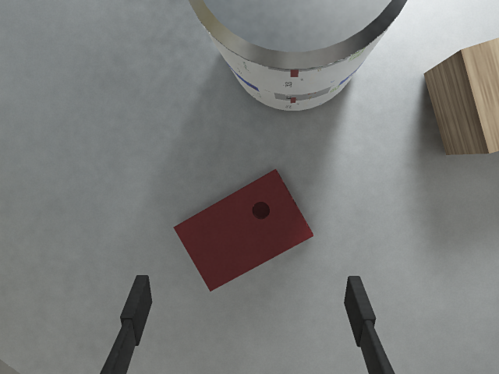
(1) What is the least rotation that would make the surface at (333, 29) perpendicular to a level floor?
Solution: 90 degrees
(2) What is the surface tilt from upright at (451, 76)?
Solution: 0 degrees
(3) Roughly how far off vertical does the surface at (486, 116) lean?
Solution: 90 degrees
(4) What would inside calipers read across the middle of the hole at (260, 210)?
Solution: 0.01 metres
